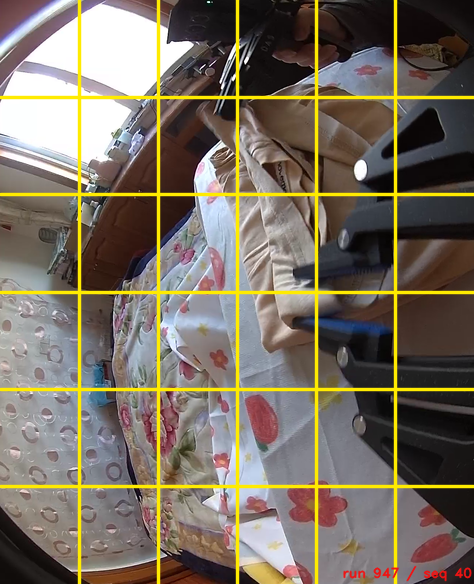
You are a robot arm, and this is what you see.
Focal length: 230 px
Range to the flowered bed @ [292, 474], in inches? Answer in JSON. {"estimate_in": 5.4}
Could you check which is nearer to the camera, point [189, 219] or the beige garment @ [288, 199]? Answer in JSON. {"estimate": "beige garment @ [288, 199]"}
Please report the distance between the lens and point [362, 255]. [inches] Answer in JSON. {"estimate_in": 2.7}
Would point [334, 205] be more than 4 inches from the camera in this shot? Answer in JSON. {"estimate": true}
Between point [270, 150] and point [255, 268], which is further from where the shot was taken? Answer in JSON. {"estimate": "point [255, 268]"}
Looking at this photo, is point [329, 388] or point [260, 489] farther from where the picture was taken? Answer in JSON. {"estimate": "point [260, 489]"}
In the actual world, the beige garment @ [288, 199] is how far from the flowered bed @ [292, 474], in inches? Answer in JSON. {"estimate_in": 8.3}
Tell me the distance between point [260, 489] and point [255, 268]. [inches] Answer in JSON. {"estimate_in": 17.1}
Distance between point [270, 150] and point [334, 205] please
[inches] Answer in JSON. {"estimate_in": 2.4}
